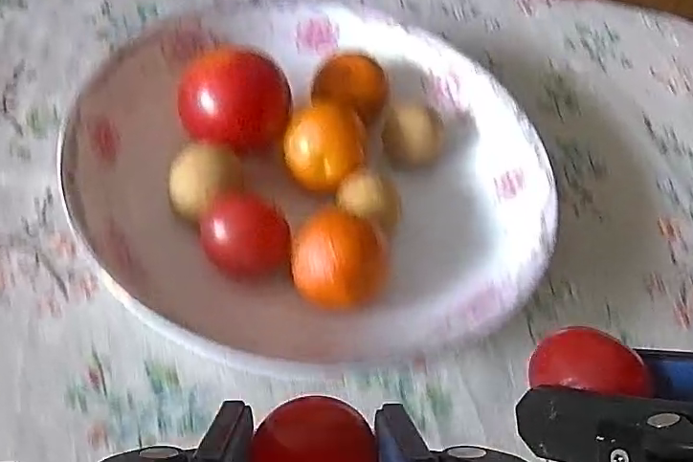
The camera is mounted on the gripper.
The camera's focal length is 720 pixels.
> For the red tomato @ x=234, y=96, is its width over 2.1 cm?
yes
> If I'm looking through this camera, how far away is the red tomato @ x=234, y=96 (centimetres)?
25.6 cm
